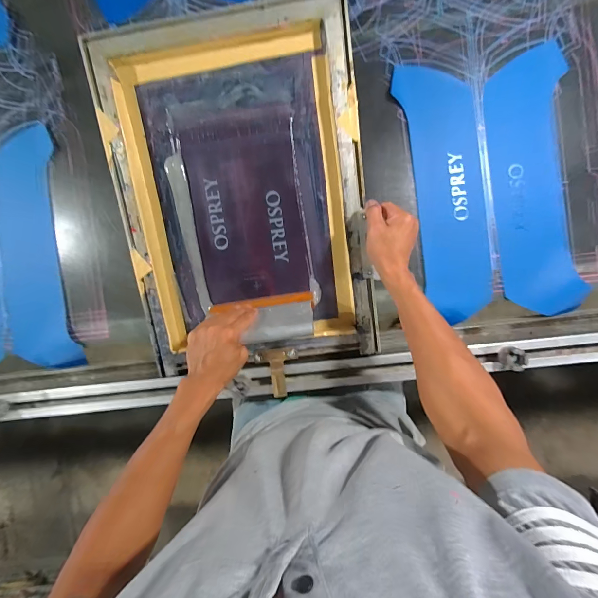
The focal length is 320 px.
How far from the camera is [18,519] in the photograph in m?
1.400

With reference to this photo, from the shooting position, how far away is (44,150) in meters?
0.625

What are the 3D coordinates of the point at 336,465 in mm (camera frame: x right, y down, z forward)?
(39, 168, 330)

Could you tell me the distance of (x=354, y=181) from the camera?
52.4cm

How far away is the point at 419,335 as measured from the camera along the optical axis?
42.7 centimetres

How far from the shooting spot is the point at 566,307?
0.584 m

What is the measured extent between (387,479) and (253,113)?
0.556 m

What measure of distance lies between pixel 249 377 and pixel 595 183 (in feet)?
2.384

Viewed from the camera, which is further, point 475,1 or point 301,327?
point 475,1

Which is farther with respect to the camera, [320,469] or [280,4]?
[280,4]

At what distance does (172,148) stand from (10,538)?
1803mm

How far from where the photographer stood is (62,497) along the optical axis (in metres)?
1.348

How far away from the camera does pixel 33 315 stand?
652mm

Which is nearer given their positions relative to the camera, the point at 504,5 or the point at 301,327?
the point at 301,327

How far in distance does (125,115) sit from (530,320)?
81.7cm

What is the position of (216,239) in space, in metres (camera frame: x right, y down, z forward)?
(-0.153, -0.113, 0.582)

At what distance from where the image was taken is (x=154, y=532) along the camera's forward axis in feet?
1.295

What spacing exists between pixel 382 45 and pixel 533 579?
2.439 feet

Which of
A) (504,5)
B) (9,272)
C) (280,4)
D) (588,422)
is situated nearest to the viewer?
(280,4)

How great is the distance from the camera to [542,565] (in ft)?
0.641

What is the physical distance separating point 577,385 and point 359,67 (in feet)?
4.998

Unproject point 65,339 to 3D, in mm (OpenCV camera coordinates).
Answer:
(-472, 80, 647)

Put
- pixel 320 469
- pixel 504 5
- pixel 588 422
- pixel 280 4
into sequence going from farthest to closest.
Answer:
pixel 588 422 > pixel 504 5 > pixel 280 4 > pixel 320 469
